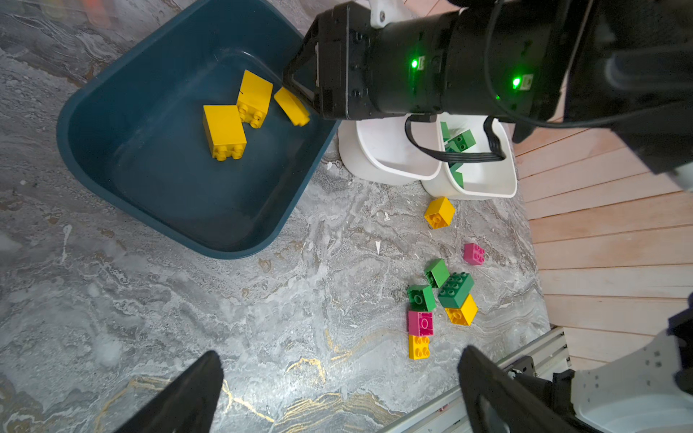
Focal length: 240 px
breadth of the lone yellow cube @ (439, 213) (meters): 0.05
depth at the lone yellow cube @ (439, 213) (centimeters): 41
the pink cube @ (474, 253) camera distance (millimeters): 463
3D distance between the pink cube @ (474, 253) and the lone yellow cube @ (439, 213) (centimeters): 13
